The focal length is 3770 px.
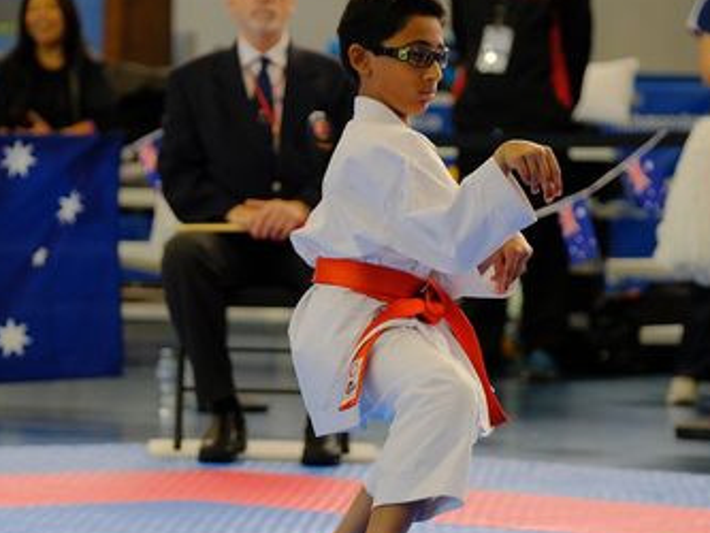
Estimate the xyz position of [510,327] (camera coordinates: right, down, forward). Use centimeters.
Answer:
(74, 29, 1797)

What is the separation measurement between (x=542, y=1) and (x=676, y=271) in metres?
3.14

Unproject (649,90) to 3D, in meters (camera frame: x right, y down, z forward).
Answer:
(1.45, -0.86, 18.54)

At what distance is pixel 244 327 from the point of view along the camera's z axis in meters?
20.0

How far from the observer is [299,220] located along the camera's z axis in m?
10.5

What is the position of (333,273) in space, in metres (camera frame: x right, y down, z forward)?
(-0.04, 0.01, 6.77)

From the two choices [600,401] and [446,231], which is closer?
[446,231]

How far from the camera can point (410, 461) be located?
6260 millimetres

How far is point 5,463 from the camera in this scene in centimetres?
1012

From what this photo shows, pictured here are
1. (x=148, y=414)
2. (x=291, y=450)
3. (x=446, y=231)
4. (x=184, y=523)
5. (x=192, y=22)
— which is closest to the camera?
(x=446, y=231)

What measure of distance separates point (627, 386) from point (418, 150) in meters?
8.44

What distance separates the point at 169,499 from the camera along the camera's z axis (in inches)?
352

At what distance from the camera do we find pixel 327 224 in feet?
22.2

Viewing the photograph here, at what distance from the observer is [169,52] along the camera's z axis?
2202cm

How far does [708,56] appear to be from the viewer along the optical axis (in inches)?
518

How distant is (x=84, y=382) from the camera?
48.3 ft

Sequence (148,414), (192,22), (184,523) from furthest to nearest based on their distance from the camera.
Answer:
(192,22) > (148,414) > (184,523)

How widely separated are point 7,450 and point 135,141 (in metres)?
4.19

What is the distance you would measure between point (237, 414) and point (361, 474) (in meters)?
0.69

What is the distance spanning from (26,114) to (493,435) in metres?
3.10

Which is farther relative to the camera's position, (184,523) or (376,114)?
(184,523)

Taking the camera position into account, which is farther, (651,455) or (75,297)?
(75,297)

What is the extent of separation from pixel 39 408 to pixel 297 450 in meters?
2.53
